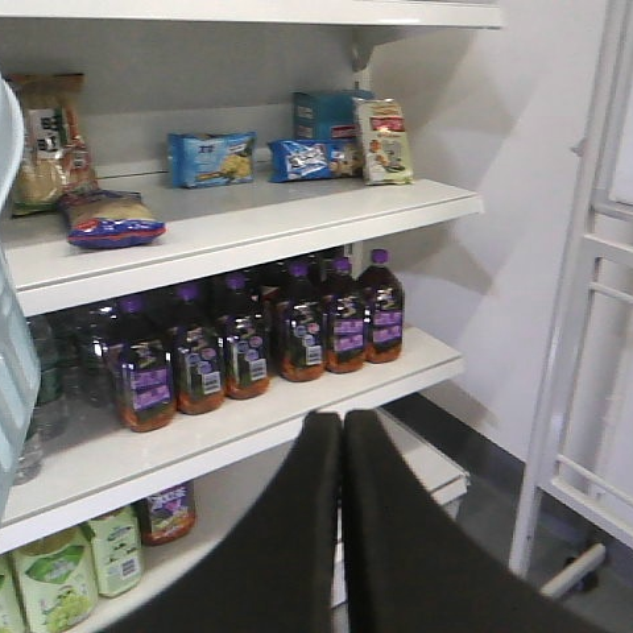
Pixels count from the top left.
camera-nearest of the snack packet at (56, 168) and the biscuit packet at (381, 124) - the snack packet
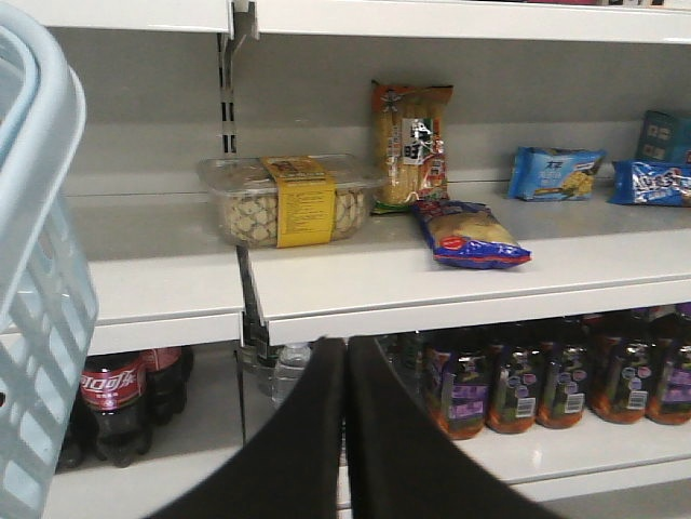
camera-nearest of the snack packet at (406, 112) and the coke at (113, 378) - the coke
